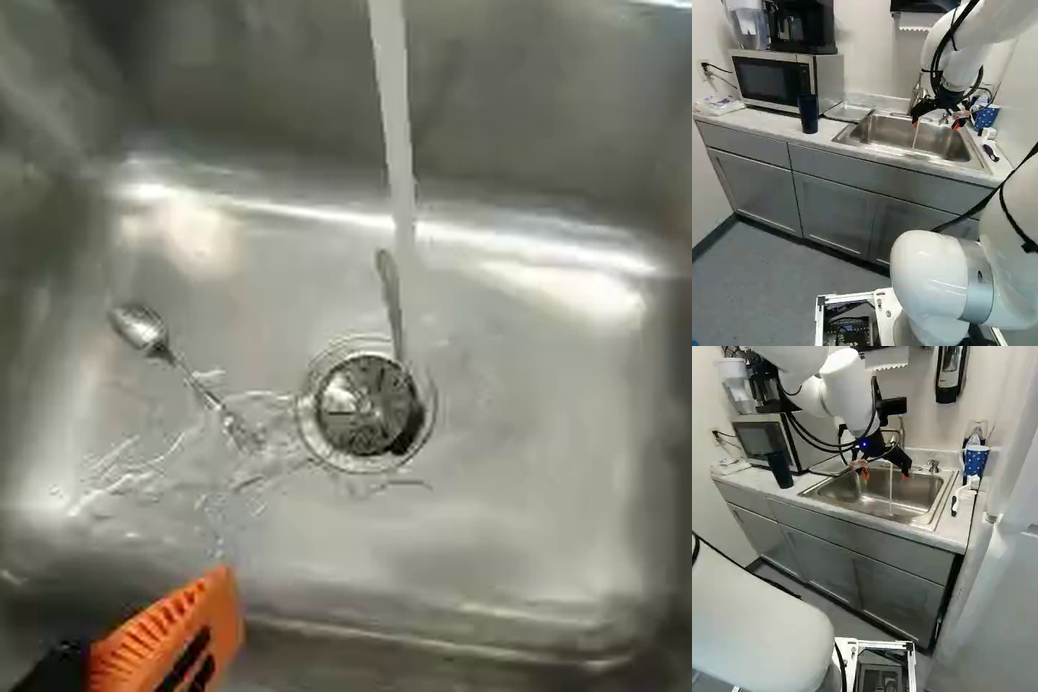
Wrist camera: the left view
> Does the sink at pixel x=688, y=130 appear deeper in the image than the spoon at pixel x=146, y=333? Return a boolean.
false
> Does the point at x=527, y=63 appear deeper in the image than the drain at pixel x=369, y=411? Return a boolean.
false
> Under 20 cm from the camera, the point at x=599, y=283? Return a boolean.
false
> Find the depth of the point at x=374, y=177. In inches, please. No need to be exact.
Somewhere near 21 in.
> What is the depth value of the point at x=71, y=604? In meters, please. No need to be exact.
It's 0.47 m away.
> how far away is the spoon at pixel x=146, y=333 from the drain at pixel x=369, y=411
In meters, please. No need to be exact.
Looks like 0.19 m.
